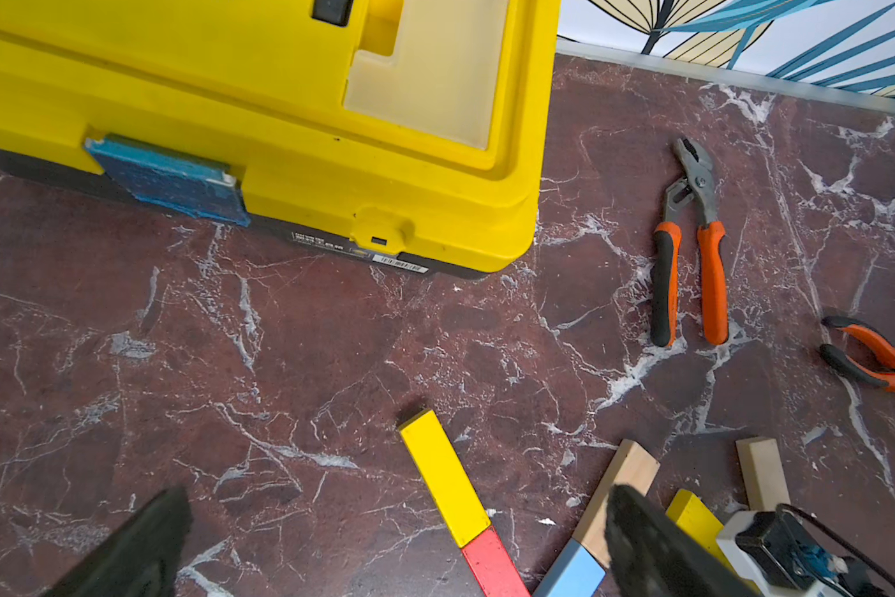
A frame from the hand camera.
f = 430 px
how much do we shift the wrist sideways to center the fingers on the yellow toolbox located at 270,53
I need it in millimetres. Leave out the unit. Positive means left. 54
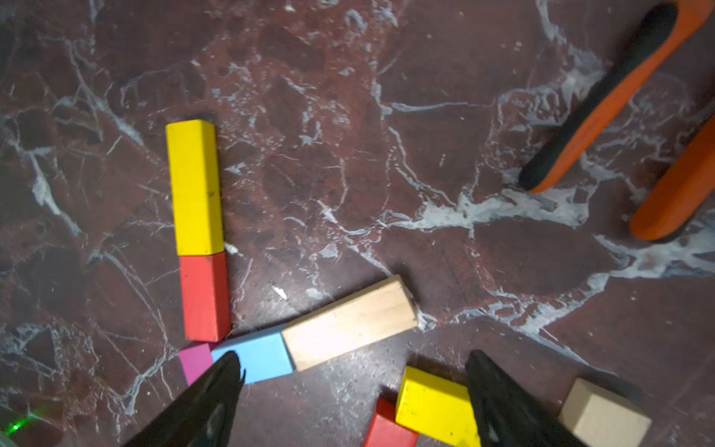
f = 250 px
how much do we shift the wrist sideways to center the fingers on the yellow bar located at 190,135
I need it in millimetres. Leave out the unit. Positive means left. 117
